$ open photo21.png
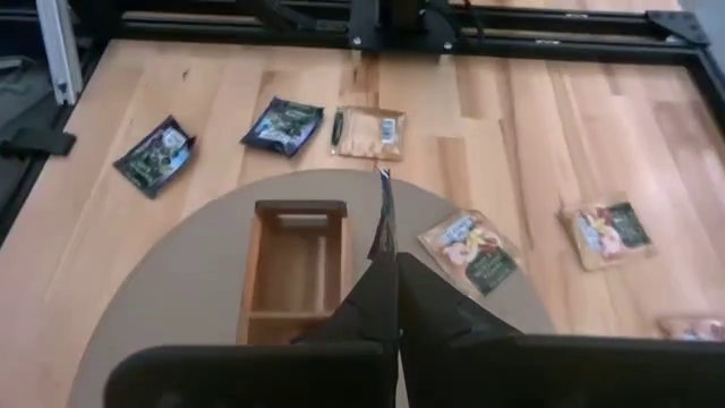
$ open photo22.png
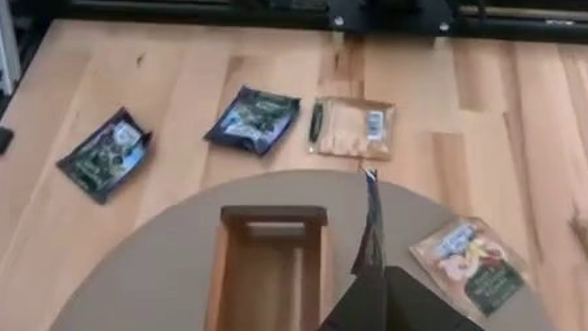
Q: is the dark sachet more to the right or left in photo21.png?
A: left
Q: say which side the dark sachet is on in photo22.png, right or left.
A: left
